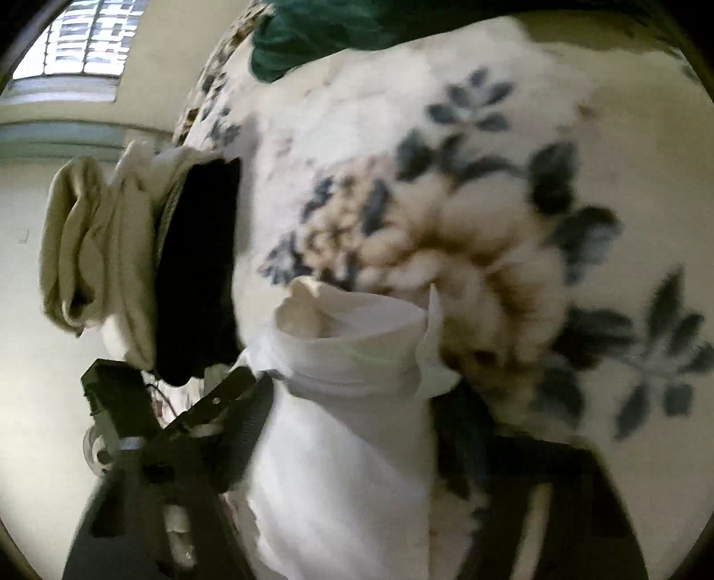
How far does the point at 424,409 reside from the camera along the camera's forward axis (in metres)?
0.10

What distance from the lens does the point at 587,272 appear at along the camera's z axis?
0.07 meters

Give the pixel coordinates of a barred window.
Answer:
(85, 40)

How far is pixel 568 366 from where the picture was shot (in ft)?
0.24

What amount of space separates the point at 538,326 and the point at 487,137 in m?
0.08

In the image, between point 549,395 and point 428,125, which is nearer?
point 549,395

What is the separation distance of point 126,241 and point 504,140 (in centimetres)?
30.0

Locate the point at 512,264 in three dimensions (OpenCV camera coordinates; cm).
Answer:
(5.8, -1.4, 8.9)

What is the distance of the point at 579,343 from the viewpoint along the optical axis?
0.231ft

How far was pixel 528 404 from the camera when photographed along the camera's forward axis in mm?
81

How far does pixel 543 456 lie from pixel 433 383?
0.06 meters

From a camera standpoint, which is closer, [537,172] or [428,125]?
[537,172]

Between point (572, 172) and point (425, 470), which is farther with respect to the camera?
point (425, 470)

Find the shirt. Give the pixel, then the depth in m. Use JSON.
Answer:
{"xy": [352, 446], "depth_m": 0.108}

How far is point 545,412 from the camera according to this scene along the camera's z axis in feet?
0.25

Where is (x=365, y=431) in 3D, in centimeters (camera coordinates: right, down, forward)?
(0.4, 5.4, 10.7)

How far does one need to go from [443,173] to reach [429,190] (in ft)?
0.03

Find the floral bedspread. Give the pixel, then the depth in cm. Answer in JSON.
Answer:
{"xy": [512, 188], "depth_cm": 8.7}

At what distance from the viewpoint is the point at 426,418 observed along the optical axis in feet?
0.34

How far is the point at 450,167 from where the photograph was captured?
0.346 ft
